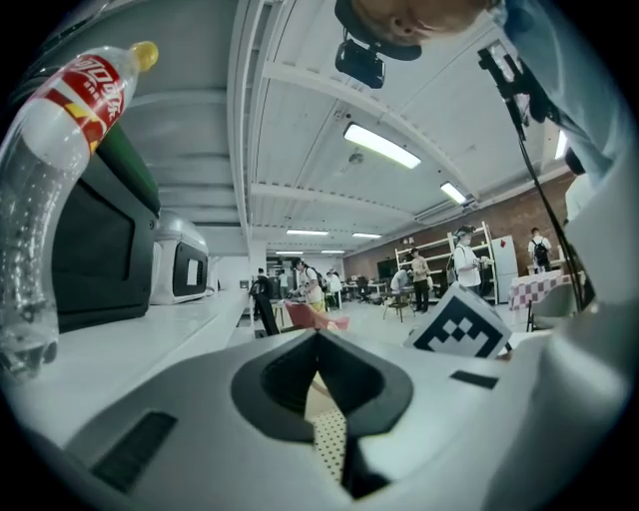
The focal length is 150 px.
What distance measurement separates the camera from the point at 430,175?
238.4 centimetres

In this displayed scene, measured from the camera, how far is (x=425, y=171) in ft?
7.508

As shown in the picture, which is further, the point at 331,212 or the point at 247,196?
the point at 331,212

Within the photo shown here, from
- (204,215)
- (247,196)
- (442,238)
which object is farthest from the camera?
(442,238)

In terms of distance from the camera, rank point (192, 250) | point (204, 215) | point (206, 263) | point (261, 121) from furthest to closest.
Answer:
point (261, 121), point (204, 215), point (206, 263), point (192, 250)

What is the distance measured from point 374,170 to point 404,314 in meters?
3.422

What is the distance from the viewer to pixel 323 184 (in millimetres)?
2722

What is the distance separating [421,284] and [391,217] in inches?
88.72

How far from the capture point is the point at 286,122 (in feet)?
4.607

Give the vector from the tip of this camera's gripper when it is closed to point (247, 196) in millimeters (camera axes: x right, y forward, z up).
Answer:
(-617, 1067, 570)

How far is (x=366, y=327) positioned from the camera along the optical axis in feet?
9.609

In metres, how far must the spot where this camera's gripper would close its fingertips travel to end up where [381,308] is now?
4.937

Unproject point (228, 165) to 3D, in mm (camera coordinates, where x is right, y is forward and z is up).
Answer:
(-270, 374, 274)

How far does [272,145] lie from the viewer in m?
1.715

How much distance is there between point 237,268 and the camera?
4.262 meters

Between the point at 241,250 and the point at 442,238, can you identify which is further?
the point at 442,238

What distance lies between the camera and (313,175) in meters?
2.438

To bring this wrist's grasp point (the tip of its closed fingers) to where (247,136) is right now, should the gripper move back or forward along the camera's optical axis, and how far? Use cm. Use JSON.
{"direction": "forward", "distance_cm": 51.4}

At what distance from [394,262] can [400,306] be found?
6.879 ft

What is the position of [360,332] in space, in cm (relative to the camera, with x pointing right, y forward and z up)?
(84.0, 269.7, -150.9)

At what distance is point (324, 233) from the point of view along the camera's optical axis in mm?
4387

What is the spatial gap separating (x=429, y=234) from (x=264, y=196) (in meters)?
4.923

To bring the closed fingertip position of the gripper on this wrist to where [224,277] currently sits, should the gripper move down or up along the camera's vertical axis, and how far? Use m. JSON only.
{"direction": "down", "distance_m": 0.606}

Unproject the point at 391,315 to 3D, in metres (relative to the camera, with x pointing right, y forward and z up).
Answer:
(1.889, 3.472, -1.537)

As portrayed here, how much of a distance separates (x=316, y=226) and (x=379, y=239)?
8.093ft

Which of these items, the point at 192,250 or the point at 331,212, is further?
the point at 331,212

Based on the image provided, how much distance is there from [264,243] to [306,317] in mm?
3772
